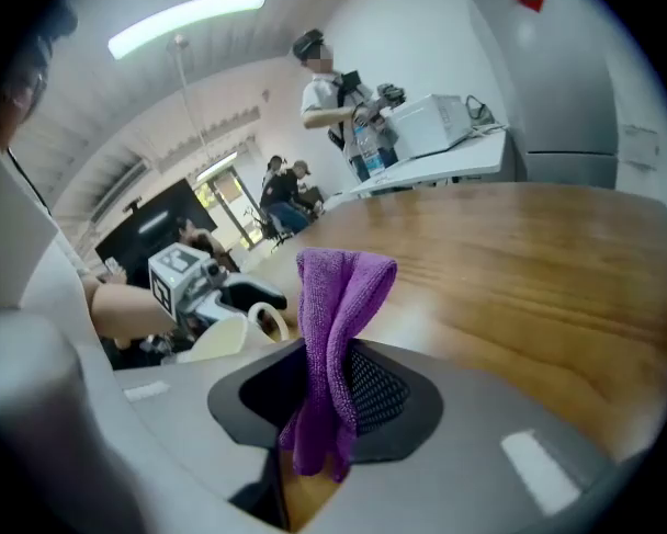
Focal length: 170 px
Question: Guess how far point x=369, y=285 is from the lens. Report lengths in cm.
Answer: Approx. 9.3 cm.

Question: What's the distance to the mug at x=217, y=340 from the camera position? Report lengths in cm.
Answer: Approx. 12.4 cm.

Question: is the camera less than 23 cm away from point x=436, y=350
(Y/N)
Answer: Y.

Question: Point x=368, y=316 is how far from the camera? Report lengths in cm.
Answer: Approx. 9.6 cm.

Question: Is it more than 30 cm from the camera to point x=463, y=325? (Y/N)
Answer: N.

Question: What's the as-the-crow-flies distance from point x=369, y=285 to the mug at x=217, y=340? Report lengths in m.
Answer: Approx. 0.140 m.

